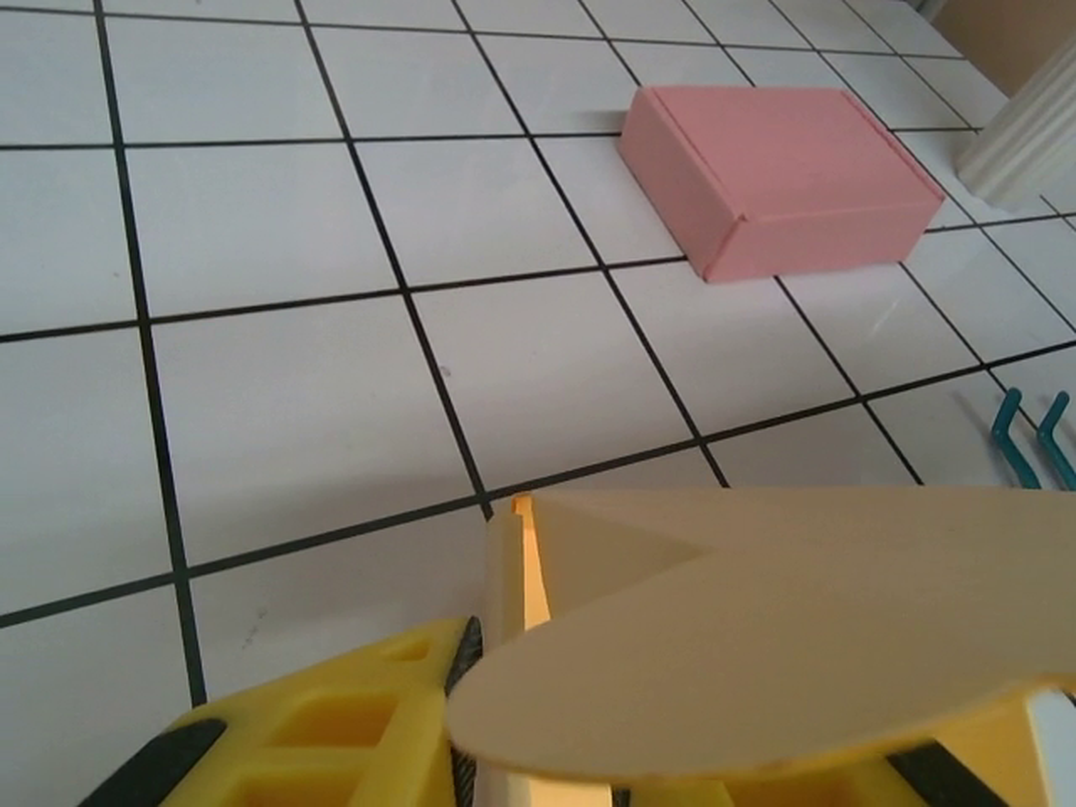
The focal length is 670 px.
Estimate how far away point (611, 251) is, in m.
0.33
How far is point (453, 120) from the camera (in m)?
0.36
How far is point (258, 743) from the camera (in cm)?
6.1
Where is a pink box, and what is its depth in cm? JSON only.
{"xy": [767, 180], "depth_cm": 32.9}
